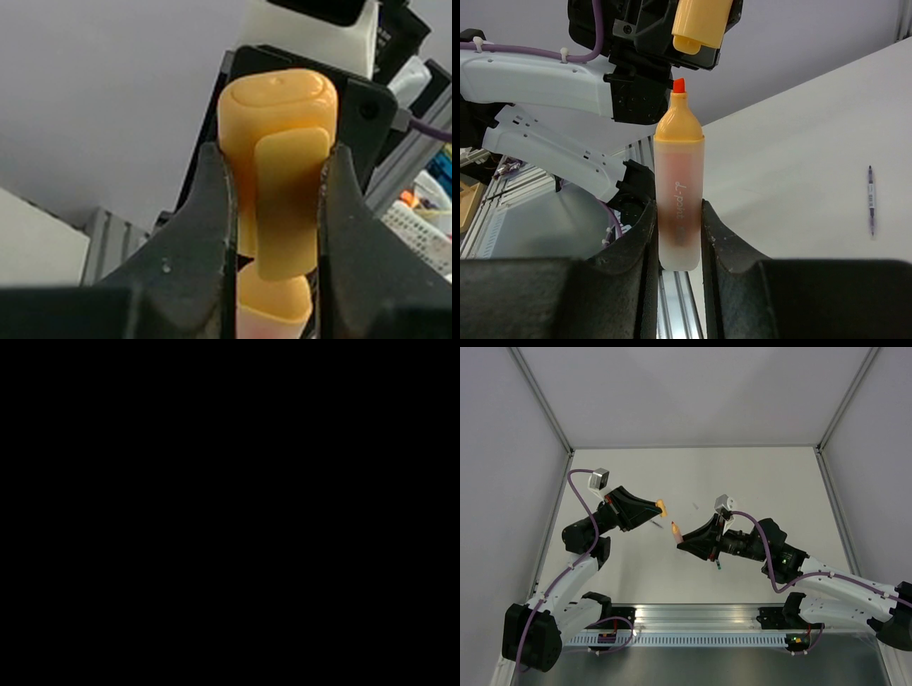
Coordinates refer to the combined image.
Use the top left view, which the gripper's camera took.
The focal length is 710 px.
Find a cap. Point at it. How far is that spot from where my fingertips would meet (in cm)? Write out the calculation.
Where the fingertips would meet: pixel (279, 162), depth ≈ 14.9 cm
Cap: pixel (278, 161), depth ≈ 13.4 cm
Forward = object depth - fingertip depth = 13.4 - 14.9 = -1.5 cm
Right of the fingertips ≈ 0.0 cm
Down from the fingertips ≈ -0.2 cm
Distance = sqrt(forward^2 + right^2 + down^2) = sqrt((-1.5)^2 + 0.0^2 + (-0.2)^2) = 1.5 cm
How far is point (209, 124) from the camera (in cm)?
26.7
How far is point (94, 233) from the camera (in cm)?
85.4
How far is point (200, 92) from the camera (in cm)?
88.3
